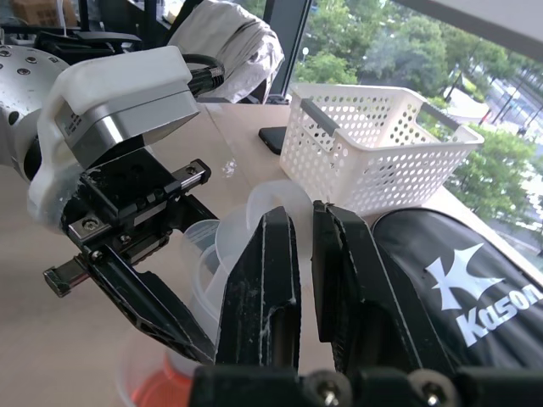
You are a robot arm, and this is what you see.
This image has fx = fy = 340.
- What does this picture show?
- A robot's wrist camera looks past its black gripper fingers at a table with clear plastic cups, a white basket and a black case, while another robot arm reaches in from the left.
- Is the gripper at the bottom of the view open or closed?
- Nearly closed
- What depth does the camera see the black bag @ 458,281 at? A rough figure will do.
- 346mm, roughly.
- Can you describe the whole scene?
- Two robot grippers are working over a light-coloured table beside a large window, around some translucent plastic cups. A white perforated basket with grey handles stands at the back, and a black case with a white logo lies on the right. Green trees and a street can be seen outside.
